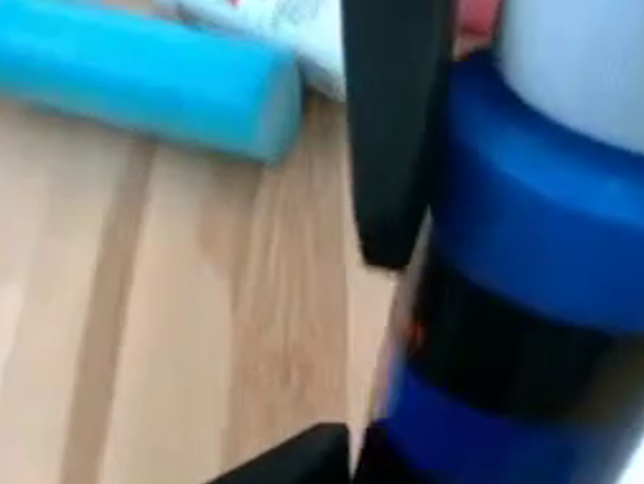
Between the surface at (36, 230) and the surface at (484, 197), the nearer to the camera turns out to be the surface at (484, 197).
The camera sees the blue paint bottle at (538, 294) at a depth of 6.9 cm.
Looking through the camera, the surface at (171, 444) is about 32.5 cm away.
